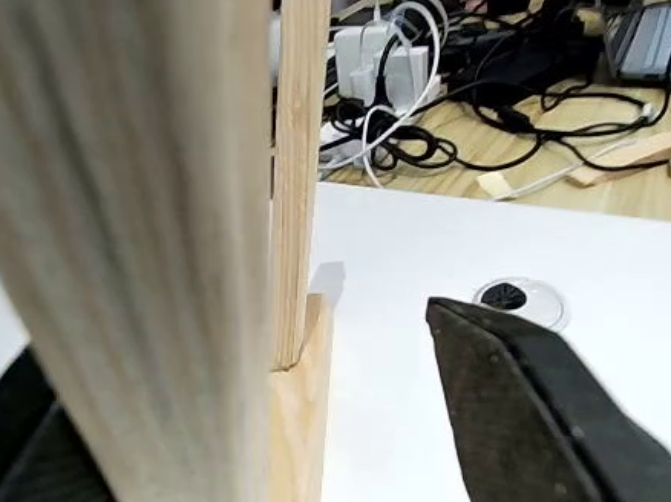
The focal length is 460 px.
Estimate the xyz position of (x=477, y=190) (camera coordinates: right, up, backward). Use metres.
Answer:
(0.134, 0.057, -0.461)

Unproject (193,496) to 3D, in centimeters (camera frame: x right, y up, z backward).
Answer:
(-2.2, -3.7, -6.7)

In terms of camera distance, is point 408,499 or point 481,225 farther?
point 481,225

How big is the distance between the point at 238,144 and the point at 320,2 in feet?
0.58

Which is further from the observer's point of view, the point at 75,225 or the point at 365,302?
the point at 365,302

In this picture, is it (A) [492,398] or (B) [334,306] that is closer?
(A) [492,398]

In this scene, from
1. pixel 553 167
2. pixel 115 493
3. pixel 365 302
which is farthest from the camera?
pixel 553 167

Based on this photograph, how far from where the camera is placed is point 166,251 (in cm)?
4.7

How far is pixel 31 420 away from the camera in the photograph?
0.05m

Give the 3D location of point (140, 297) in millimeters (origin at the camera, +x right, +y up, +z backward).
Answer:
(-21, -5, -48)

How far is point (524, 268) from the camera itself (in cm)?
35.0

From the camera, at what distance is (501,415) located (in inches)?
2.72

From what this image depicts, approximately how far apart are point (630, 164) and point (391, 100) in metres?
0.25

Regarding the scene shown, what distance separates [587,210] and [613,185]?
48 mm

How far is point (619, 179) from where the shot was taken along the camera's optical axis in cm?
44.1

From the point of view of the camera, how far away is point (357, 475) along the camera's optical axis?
23.6 cm

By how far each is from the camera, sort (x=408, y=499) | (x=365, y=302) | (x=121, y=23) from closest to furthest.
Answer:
(x=121, y=23) → (x=408, y=499) → (x=365, y=302)

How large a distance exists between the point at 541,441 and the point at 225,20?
60 mm

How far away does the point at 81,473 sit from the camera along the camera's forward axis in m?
0.06

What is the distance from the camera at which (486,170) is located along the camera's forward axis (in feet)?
1.61

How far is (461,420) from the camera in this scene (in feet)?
0.28

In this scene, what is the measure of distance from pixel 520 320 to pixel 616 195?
0.41 m

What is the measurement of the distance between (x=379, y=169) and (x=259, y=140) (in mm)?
481
